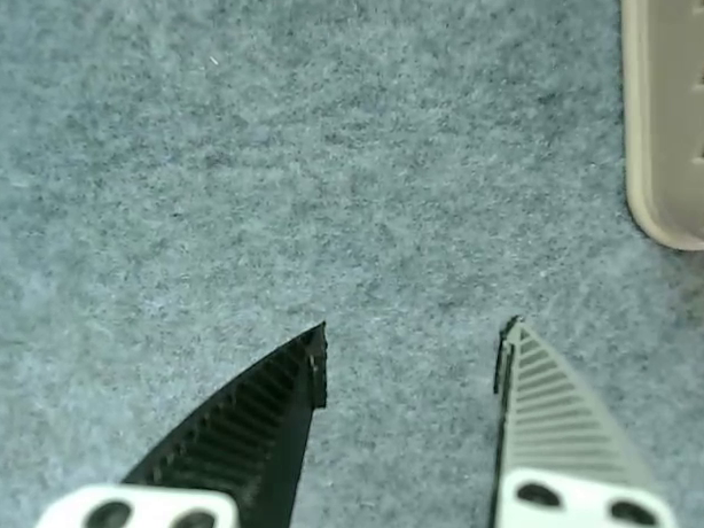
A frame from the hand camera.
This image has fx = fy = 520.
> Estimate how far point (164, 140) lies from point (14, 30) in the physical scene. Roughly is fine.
approx. 5 centimetres
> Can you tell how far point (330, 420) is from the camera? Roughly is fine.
approx. 16 centimetres
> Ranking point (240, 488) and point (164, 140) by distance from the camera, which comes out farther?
point (164, 140)
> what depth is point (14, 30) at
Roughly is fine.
approx. 14 centimetres
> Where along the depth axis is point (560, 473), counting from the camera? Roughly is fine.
approx. 8 centimetres
